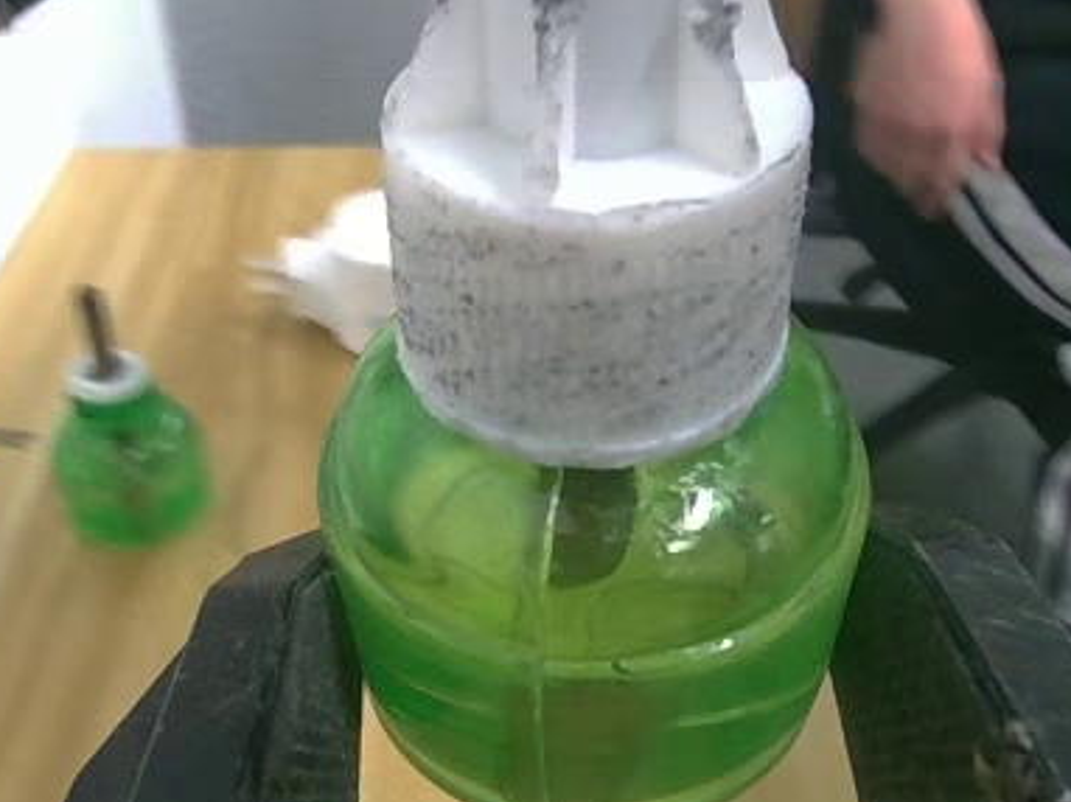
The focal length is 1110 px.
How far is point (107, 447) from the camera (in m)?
0.318
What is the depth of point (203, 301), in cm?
43.7
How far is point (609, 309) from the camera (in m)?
0.060
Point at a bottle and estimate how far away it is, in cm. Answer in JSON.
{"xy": [135, 486], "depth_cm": 32.3}
